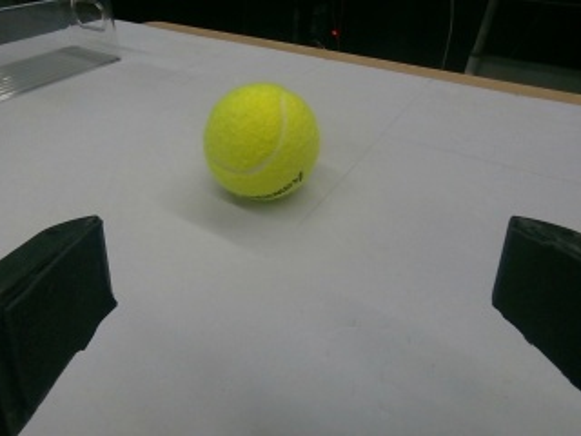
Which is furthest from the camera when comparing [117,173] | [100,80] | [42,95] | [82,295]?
[100,80]

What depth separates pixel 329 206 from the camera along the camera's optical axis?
0.238 metres

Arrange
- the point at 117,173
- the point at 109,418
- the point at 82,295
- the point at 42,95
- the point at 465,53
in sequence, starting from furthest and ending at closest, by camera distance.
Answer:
the point at 465,53
the point at 42,95
the point at 117,173
the point at 109,418
the point at 82,295

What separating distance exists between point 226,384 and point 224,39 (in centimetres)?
50.2

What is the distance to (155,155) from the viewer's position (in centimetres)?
27.8

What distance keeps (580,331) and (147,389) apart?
0.440 feet

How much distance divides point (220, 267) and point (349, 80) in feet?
0.929

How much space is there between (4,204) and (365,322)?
218mm

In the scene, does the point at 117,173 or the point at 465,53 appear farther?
the point at 465,53

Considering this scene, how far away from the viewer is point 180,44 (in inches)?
19.49

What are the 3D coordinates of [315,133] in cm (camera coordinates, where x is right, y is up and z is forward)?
(1.3, 4.6, 21.7)

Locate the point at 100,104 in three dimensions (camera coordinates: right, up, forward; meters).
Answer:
(-0.171, 0.102, 0.345)

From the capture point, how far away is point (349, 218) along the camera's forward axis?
0.754ft

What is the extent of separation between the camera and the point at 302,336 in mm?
166

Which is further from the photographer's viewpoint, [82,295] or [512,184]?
[512,184]

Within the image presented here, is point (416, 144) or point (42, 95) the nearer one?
point (416, 144)

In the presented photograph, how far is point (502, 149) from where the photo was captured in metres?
0.300

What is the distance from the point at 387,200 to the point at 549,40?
4.617 ft

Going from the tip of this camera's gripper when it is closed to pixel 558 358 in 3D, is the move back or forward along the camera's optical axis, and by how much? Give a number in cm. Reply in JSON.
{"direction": "back", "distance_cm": 3.3}

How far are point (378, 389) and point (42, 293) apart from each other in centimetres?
12.5

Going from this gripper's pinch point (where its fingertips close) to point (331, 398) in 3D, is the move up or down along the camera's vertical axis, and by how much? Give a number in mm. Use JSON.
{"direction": "down", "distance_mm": 58}

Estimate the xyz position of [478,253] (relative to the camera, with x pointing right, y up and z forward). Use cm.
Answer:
(9.8, -1.9, 21.2)

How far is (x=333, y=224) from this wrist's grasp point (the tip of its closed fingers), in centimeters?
11.5

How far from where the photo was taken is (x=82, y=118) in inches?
12.58

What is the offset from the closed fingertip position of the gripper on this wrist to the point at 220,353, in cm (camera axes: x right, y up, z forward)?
(-3.1, -4.6, 4.5)

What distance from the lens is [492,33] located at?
1.356m

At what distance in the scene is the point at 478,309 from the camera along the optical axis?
18.3 centimetres
